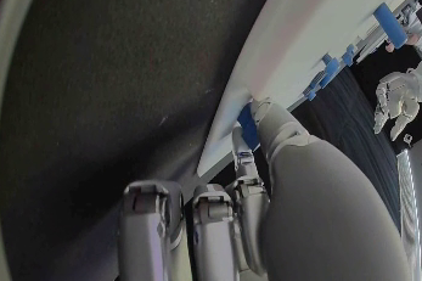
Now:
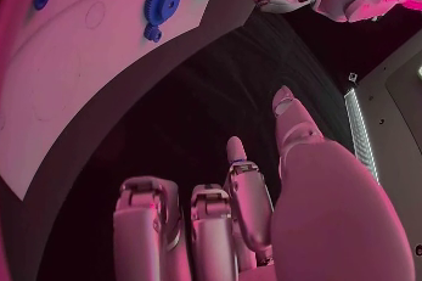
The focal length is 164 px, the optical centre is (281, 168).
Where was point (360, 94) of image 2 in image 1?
[413, 157]
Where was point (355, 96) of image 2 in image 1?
[408, 158]
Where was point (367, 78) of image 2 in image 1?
out of view
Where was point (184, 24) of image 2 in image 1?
hidden
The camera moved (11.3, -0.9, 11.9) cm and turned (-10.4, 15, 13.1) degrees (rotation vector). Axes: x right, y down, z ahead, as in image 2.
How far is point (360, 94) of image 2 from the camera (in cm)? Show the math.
In image 1: (413, 157)
Lens distortion: too large to triangulate
Depth by eye ≈ 228.1 cm
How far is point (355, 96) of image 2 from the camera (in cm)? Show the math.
In image 1: (408, 158)
Lens distortion: too large to triangulate
Depth by eye ≈ 231.6 cm
